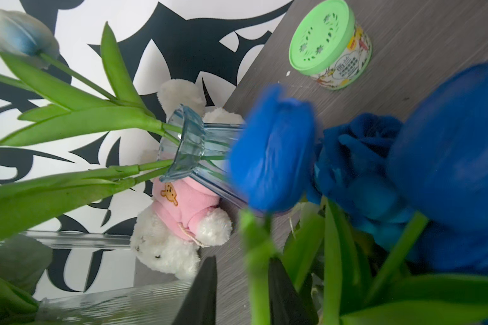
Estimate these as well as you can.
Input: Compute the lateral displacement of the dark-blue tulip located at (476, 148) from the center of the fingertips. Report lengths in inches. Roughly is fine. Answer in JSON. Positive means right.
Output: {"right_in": 2}
